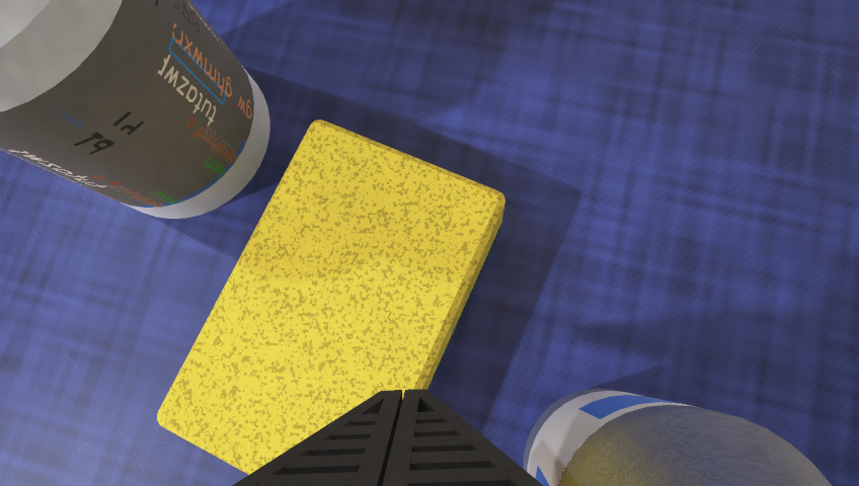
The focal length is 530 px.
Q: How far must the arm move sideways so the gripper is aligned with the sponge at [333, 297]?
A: 22 mm to the left
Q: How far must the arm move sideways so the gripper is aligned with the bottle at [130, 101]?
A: 69 mm to the left
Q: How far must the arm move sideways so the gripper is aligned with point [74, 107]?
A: 76 mm to the left
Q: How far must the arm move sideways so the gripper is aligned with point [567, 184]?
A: 53 mm to the right
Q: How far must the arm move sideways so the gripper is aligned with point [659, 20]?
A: 89 mm to the right
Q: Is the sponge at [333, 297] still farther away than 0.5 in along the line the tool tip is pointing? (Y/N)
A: Y
